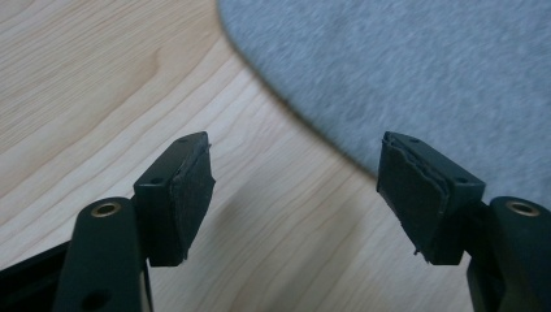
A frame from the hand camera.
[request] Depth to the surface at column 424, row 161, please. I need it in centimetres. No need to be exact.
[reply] 8 centimetres.
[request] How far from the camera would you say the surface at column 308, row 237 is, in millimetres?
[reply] 111 millimetres.
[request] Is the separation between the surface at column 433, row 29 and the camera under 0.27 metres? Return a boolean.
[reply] True
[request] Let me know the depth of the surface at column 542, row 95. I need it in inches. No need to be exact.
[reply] 6 inches.
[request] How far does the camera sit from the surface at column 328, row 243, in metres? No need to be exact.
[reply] 0.11 metres.
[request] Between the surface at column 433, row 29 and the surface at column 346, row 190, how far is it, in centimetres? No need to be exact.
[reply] 11 centimetres.
